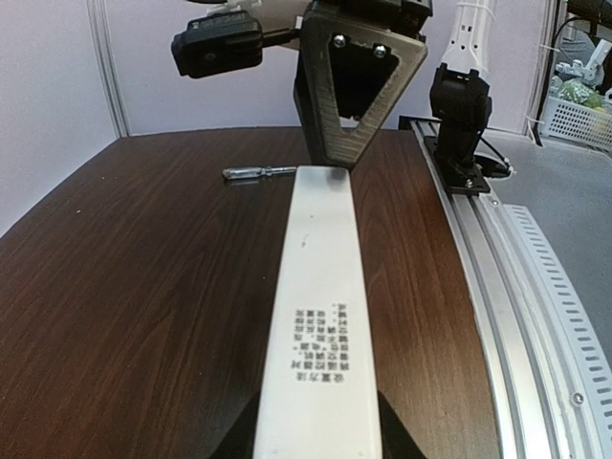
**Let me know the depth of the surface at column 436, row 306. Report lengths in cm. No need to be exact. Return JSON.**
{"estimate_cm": 27}

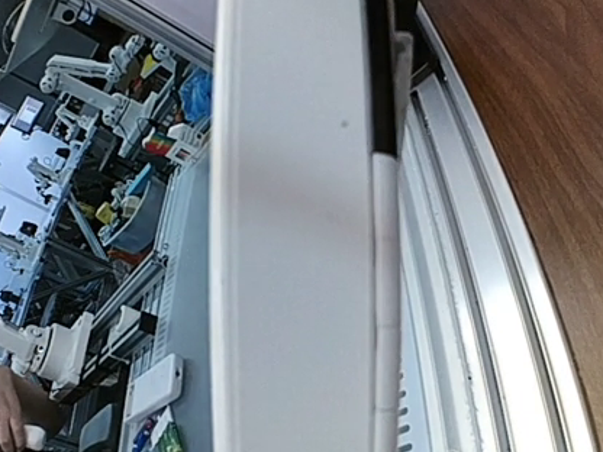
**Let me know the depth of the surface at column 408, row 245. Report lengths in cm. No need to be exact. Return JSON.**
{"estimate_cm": 33}

